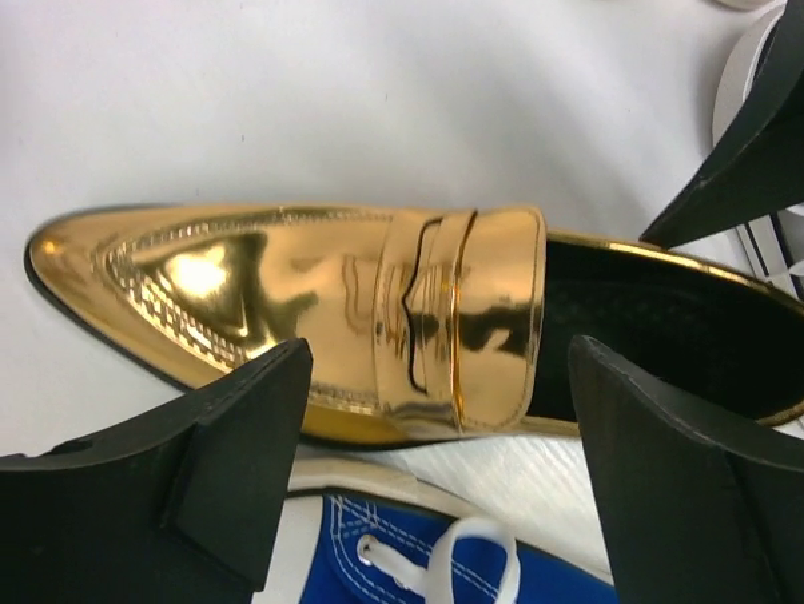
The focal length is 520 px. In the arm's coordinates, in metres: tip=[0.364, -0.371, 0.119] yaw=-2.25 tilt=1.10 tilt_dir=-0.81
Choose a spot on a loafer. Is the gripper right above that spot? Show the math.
Loafer: at (441, 317)
Spot straight below the gripper: (421, 356)
Offset right in the picture ≈ 0.005 m
Offset up in the picture ≈ 0.012 m
Picture right, in the arm's axes = (cos(yaw), sin(yaw)) = (cos(-2.25), sin(-2.25)) = (-0.628, -0.778)
Picture up, in the arm's axes = (-sin(yaw), cos(yaw)) = (0.778, -0.628)
Move = offset right × picture right + offset up × picture up = 0.005 × (-0.628, -0.778) + 0.012 × (0.778, -0.628) = (0.006, -0.011) m
Goal = tip + move = (0.364, -0.371) + (0.006, -0.011) = (0.370, -0.382) m
Length of the move = √(0.006² + (-0.011)²) = 0.013 m
Lined up (within 0.02 m)? 0.013 < 0.02, so yes
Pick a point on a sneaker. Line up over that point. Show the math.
Sneaker: at (381, 536)
Spot straight below the gripper: (421, 356)
Offset right in the picture ≈ -0.006 m
Offset up in the picture ≈ -0.065 m
Picture right, in the arm's axes = (cos(yaw), sin(yaw)) = (cos(-2.25), sin(-2.25)) = (-0.628, -0.778)
Picture up, in the arm's axes = (-sin(yaw), cos(yaw)) = (0.778, -0.628)
Move = offset right × picture right + offset up × picture up = -0.006 × (-0.628, -0.778) + (-0.065) × (0.778, -0.628) = (-0.047, 0.045) m
Goal = tip + move = (0.364, -0.371) + (-0.047, 0.045) = (0.317, -0.326) m
Length of the move = √((-0.047)² + 0.045²) = 0.065 m
Already lined up (within 0.02 m)? 0.065 ≥ 0.02, so no
